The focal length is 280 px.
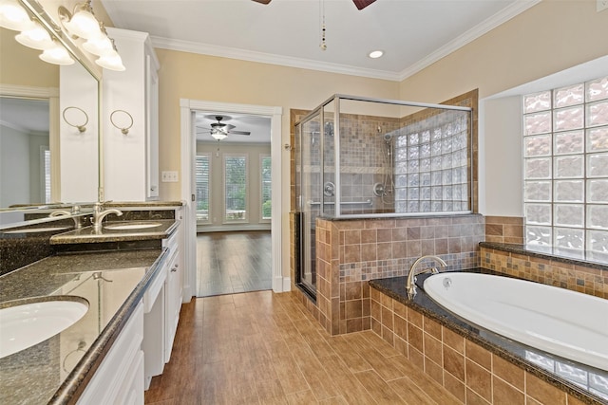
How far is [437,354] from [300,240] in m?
1.77

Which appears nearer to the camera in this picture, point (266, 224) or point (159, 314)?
point (159, 314)

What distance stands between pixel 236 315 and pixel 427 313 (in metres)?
1.65

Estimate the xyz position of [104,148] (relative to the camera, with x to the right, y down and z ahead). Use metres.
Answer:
(-1.57, -0.43, 2.23)

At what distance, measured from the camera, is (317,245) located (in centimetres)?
251

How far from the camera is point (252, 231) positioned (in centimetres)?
786

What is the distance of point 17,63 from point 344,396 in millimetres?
2179

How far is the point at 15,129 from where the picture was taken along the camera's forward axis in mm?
1148

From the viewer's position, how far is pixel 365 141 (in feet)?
9.72

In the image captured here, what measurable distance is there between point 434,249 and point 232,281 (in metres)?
2.39

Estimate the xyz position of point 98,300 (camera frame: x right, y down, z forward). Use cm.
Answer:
(-59, 28, 81)

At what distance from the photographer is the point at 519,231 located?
2502mm

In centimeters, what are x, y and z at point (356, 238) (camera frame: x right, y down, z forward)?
(42, 29, 226)

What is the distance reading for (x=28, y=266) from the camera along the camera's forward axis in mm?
1184

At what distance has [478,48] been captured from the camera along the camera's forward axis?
265 cm

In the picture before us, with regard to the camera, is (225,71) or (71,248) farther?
(225,71)

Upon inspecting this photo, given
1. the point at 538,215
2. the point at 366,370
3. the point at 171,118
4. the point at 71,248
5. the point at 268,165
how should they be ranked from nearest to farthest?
the point at 71,248 < the point at 366,370 < the point at 538,215 < the point at 171,118 < the point at 268,165

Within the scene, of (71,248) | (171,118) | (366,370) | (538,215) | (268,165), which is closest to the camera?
(71,248)

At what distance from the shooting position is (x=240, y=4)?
7.51ft

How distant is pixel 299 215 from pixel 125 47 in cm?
214

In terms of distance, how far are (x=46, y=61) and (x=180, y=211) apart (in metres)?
1.43

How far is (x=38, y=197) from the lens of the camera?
1.33 m

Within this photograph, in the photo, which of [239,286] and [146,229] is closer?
[146,229]
